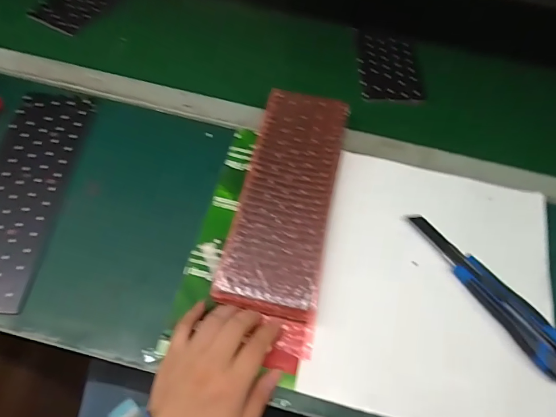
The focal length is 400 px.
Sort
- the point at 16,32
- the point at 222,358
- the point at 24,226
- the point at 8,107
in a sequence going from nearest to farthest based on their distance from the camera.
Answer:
the point at 222,358 < the point at 24,226 < the point at 8,107 < the point at 16,32

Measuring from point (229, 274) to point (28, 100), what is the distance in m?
0.36

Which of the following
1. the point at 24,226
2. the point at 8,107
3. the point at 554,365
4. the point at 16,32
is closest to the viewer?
the point at 554,365

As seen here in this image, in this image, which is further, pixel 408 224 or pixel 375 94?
pixel 375 94

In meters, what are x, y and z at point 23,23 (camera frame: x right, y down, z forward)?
(-0.757, -0.551, 1.210)

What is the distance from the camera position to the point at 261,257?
0.41 meters

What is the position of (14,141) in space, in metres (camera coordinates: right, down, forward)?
(-0.318, -0.081, 0.492)

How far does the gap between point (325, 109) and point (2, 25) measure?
1.16 m

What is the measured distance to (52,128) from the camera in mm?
506

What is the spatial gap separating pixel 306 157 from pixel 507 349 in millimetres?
295

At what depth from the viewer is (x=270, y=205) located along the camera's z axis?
0.45 meters

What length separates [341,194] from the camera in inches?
20.17

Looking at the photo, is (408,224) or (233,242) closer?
(233,242)

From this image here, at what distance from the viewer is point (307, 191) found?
17.99 inches

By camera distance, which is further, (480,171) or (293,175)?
(480,171)

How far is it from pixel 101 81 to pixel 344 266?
41.2 centimetres

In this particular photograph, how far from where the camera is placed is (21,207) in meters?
0.45

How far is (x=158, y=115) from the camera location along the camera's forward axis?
514 mm

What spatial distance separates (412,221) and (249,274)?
20.1 cm

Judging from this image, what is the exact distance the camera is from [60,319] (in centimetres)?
40.6

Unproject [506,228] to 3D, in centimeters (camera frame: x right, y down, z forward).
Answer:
(27.8, 2.4, 48.8)

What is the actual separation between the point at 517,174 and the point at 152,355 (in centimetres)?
48.2

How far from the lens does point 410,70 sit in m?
0.61
